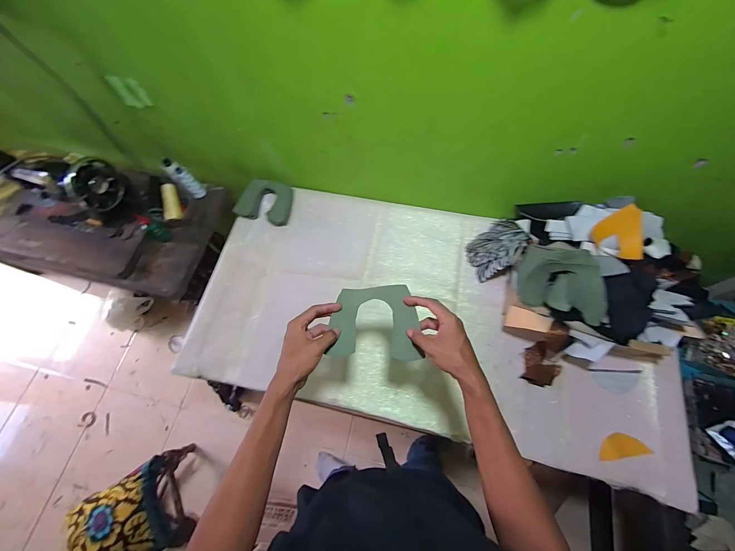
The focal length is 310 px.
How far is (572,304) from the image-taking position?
67.7cm

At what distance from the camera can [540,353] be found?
0.757m

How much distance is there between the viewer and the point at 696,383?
0.763m

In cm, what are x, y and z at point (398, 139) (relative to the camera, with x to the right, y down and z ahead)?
(7.5, -32.3, 73.9)

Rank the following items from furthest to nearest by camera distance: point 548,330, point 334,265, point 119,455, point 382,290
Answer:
point 119,455 > point 334,265 > point 548,330 > point 382,290

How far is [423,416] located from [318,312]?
15.78 inches

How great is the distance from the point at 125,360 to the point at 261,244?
1.228 metres

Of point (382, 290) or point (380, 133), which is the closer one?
point (382, 290)

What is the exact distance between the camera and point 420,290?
857mm

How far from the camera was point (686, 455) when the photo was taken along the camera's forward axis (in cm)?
65.0

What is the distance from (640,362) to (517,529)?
585 millimetres

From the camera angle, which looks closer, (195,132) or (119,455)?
(195,132)

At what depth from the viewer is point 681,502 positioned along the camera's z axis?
61.7 cm

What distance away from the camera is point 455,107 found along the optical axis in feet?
2.050

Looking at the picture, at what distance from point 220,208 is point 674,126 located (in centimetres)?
112.4

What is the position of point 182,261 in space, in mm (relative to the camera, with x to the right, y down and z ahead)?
(-553, -41, 925)

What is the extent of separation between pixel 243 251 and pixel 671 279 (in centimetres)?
104.5

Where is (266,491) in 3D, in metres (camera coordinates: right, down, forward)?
(-0.136, 0.290, 0.416)

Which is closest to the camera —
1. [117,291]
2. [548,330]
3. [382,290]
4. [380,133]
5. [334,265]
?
[382,290]

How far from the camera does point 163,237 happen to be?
932mm

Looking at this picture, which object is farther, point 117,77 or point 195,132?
point 195,132

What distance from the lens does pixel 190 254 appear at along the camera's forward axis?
0.931 metres

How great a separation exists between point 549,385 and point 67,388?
2.041m
